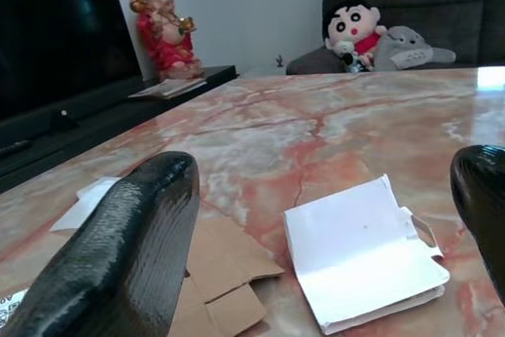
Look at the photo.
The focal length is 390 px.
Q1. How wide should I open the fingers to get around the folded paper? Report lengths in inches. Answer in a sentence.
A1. To grasp the folded paper, the gripper must open about 3.7 in.

